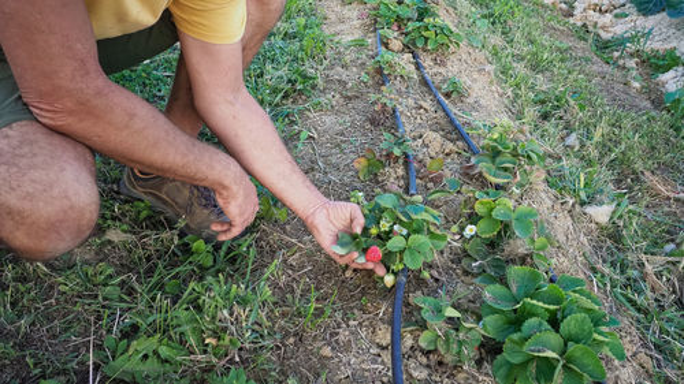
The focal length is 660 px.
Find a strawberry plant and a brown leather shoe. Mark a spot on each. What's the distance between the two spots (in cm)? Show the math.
Strawberry plant: pixel (396, 232), depth ≈ 136.5 cm
Brown leather shoe: pixel (177, 201), depth ≈ 147.7 cm
Difference in the image plane ≈ 48.4 cm
Depth difference = 147.7 − 136.5 = 11.2 cm
Total distance = √(difference in the image plane² + depth difference²) = √(48.4² + 11.2²) = 49.7 cm
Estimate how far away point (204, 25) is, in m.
1.35
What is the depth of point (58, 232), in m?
1.19
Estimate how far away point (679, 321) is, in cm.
150.7
